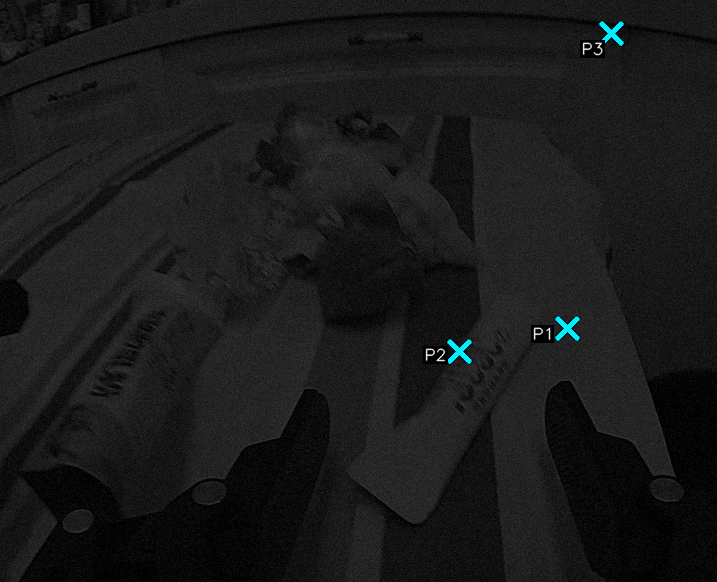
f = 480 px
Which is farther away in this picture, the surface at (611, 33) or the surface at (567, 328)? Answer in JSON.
{"result": "surface at (611, 33)"}
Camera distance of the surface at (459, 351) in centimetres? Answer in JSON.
{"result_cm": 15.3}
